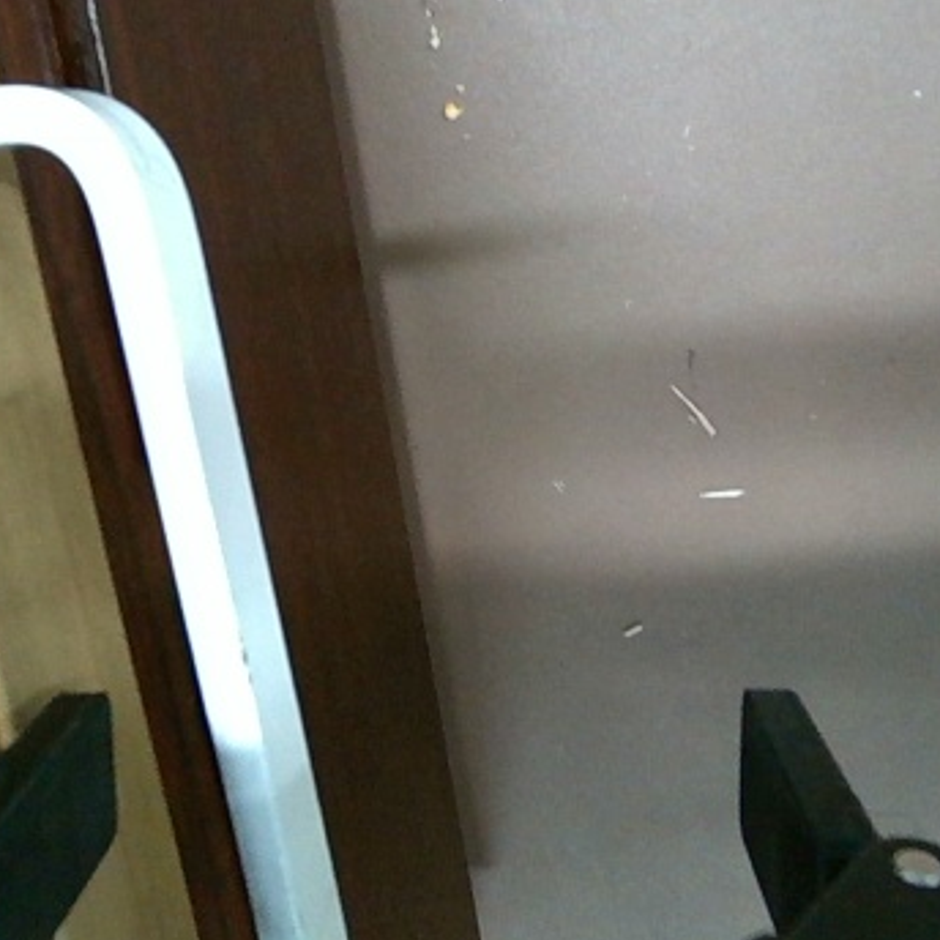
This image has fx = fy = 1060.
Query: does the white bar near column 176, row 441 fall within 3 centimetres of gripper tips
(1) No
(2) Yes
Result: 1
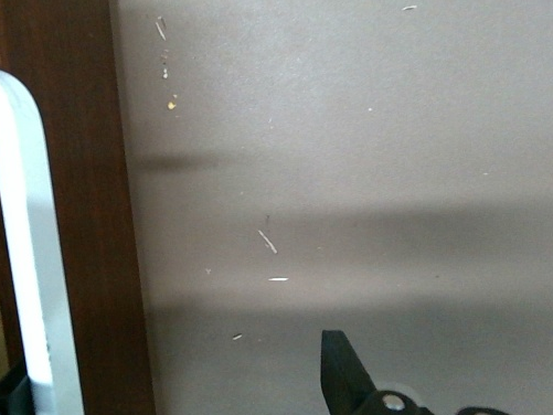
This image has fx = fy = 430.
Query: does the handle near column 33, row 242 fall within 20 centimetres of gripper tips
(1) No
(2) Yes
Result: 2
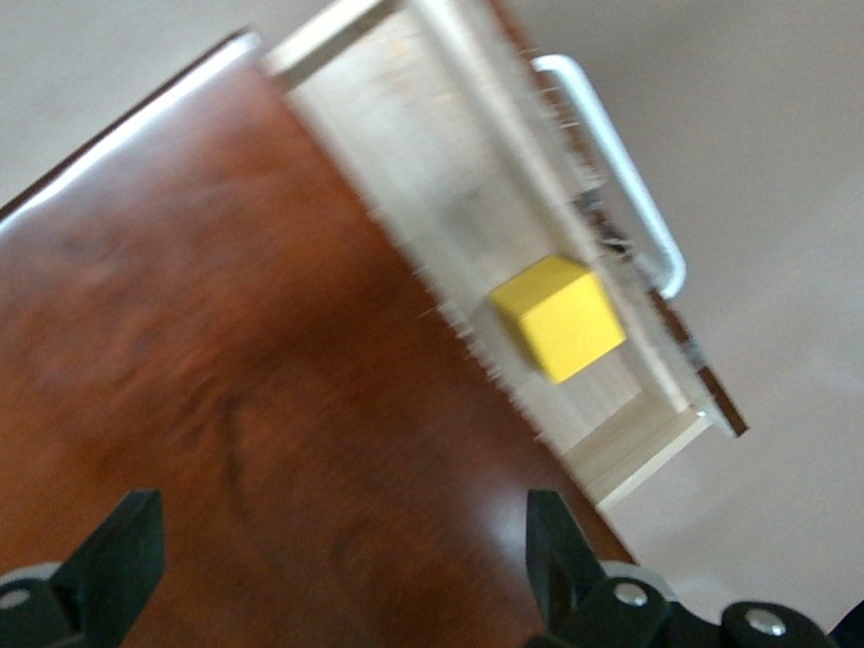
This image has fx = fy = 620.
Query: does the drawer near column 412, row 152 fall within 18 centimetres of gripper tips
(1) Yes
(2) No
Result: 2
